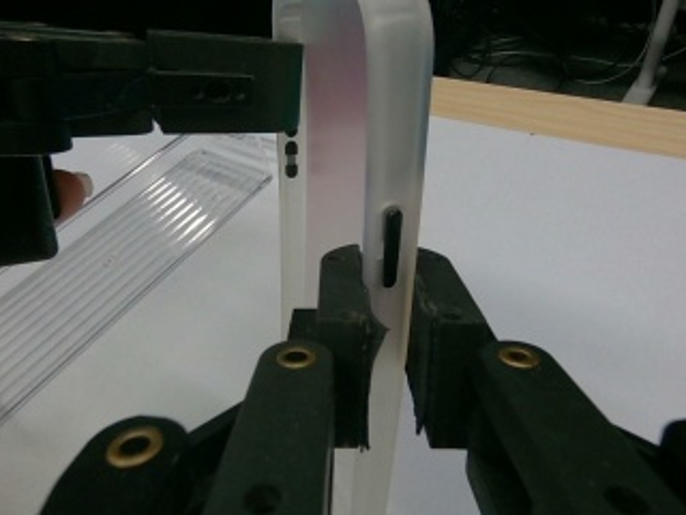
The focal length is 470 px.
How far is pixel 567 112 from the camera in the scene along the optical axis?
38.4 centimetres

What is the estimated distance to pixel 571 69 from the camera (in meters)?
1.569

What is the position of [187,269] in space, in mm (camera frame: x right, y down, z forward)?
(-101, 8, 302)

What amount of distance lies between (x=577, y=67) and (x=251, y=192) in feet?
5.281

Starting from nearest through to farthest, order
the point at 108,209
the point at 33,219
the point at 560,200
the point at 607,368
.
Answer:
the point at 33,219 < the point at 607,368 < the point at 560,200 < the point at 108,209

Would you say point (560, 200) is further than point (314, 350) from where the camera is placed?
Yes

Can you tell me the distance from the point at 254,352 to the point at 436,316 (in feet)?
0.614

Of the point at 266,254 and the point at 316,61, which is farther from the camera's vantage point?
the point at 266,254

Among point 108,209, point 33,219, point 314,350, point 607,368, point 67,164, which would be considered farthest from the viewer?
point 67,164

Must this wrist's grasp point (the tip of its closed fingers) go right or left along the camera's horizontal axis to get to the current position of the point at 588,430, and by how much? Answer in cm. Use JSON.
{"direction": "right", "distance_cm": 2.1}

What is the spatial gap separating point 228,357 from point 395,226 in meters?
0.191

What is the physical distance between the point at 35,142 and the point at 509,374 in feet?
0.329

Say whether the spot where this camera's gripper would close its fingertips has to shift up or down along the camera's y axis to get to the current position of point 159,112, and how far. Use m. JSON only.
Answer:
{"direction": "up", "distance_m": 0.040}

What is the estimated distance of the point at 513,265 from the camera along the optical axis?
26.1 cm

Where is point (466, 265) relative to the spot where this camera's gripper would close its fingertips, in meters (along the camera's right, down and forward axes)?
(0.062, -0.002, 0.154)

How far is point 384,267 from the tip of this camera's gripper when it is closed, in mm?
27

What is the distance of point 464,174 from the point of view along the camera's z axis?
32.3 centimetres

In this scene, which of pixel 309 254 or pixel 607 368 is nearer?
pixel 309 254

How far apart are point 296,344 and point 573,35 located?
1.877 m

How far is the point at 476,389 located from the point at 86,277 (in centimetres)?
30.5

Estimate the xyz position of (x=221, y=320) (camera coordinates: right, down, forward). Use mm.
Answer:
(-70, 36, 268)

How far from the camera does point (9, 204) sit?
105 mm

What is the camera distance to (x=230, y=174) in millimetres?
366

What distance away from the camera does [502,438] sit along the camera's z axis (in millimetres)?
61

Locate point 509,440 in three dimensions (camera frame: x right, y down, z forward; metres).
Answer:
(0.021, 0.024, 0.060)

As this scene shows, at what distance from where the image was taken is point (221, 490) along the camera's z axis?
0.156 ft

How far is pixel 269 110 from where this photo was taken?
12.0 centimetres
